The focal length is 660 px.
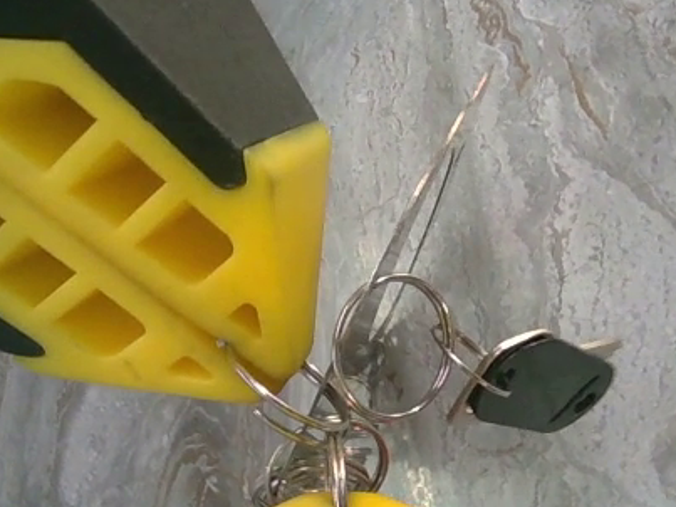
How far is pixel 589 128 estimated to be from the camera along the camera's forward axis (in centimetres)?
23.3

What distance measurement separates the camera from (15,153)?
0.258 ft

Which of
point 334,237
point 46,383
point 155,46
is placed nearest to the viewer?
point 155,46

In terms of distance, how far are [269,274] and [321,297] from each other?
0.666 ft

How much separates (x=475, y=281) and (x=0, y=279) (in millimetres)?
184

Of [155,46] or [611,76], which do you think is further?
[611,76]

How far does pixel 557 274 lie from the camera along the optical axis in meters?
0.23

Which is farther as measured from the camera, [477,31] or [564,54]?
[477,31]

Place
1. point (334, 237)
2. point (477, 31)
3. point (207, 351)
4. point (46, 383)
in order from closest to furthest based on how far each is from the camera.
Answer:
point (207, 351)
point (477, 31)
point (334, 237)
point (46, 383)

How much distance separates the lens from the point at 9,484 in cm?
42.0

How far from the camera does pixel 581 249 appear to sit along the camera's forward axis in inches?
8.80

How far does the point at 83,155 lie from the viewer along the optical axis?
79mm

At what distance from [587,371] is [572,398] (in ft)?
0.03

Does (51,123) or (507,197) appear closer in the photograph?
(51,123)

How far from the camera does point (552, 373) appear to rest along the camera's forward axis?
137mm

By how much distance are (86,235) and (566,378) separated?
0.335 feet

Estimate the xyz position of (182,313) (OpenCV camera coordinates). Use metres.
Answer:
(-0.022, 0.008, 0.092)

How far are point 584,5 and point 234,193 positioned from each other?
0.21 metres

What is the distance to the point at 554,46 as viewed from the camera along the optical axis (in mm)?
249

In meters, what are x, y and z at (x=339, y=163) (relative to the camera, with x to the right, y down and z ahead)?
(0.001, -0.041, 0.303)

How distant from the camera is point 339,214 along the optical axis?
295 mm

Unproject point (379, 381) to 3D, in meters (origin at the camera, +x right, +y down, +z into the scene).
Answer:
(0.017, 0.051, 0.260)

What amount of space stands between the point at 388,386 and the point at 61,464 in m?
0.24
